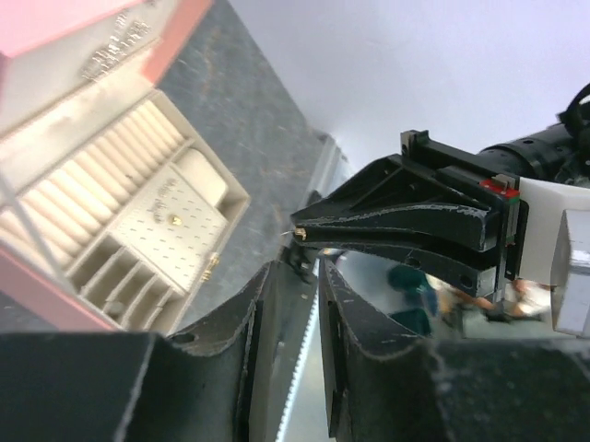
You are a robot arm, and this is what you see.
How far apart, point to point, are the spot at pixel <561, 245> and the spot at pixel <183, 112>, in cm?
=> Just about 49.8 cm.
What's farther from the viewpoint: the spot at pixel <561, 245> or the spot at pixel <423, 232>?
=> Farther: the spot at pixel <423, 232>
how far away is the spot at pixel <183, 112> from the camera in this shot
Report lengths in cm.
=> It's 52.9 cm away.
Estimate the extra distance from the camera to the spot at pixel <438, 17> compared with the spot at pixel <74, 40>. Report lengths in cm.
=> About 45.3 cm.
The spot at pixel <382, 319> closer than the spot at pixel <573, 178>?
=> yes
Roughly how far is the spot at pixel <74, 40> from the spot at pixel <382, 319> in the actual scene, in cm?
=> Best guess: 23.3 cm.
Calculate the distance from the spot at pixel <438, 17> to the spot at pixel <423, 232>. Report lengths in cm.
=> Somewhere around 62.8 cm.
